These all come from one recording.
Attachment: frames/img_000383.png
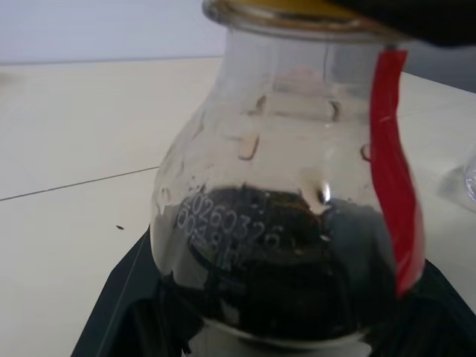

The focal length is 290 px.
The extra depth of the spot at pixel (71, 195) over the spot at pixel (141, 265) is one hundred fifty-five millimetres.
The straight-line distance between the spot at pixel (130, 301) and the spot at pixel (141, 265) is ten millimetres.
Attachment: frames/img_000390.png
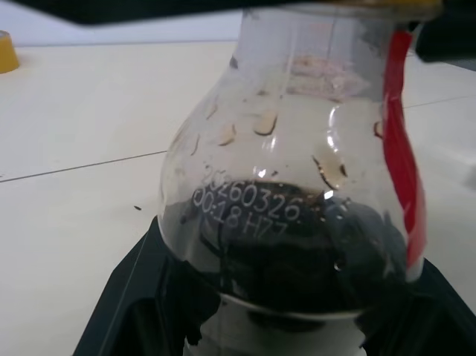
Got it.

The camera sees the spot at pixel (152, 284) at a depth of sixty-two millimetres.
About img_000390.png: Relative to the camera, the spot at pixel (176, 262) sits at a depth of sixty-eight millimetres.
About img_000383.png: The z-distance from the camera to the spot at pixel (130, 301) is sixty-one millimetres.
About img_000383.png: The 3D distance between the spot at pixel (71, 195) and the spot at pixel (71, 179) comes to twenty-two millimetres.
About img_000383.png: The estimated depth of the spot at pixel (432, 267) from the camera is seventy-four millimetres.
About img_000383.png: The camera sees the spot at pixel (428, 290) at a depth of sixty-seven millimetres.
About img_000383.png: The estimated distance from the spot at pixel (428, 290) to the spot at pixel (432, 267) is nine millimetres.
